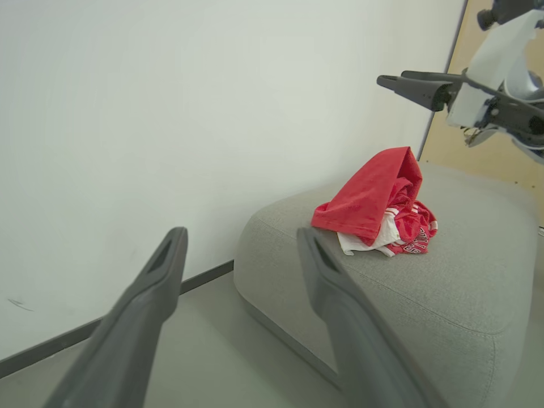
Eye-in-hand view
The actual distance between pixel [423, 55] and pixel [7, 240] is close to 1875 mm.
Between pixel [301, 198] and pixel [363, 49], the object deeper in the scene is pixel [363, 49].
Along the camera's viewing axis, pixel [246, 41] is 758 mm out.
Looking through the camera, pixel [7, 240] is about 508 mm away.
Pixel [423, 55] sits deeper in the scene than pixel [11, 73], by 1065 mm.
